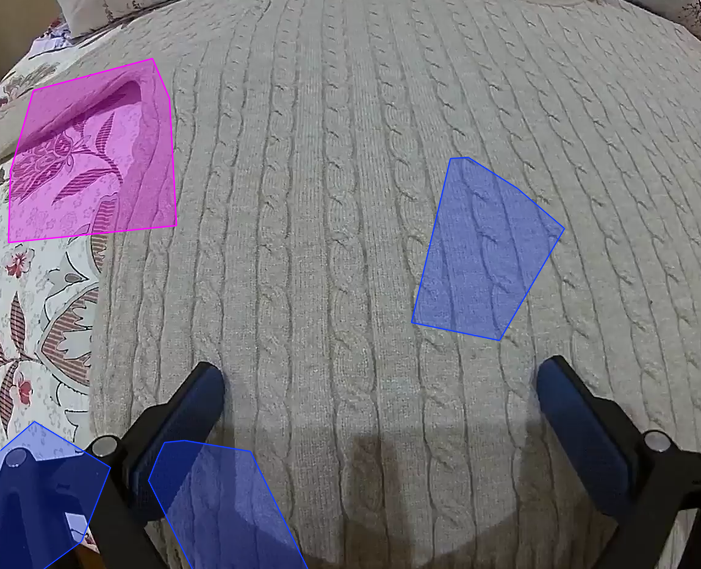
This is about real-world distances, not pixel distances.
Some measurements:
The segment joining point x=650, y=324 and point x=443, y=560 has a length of 4 inches.
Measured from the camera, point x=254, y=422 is 4 inches away.
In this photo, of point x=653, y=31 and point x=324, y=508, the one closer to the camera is point x=324, y=508.
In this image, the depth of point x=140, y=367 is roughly 5 inches.
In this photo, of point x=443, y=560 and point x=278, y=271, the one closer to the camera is point x=443, y=560.
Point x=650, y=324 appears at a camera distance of 4 inches.
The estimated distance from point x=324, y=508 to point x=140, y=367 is 3 inches.
